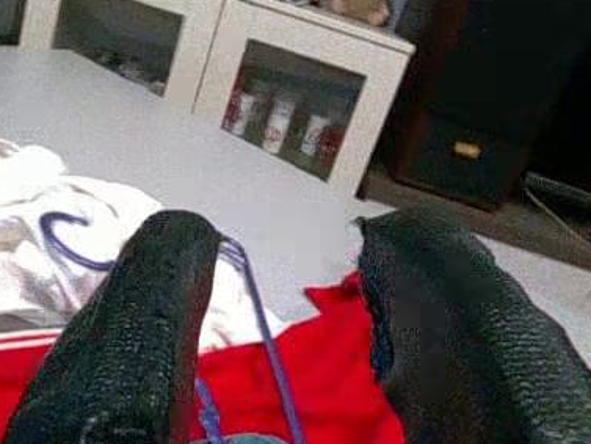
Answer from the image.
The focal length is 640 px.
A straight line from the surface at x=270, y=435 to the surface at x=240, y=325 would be 101 mm long.
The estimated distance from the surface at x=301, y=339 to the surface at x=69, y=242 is 182 mm.
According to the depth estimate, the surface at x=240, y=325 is 461 mm from the camera.
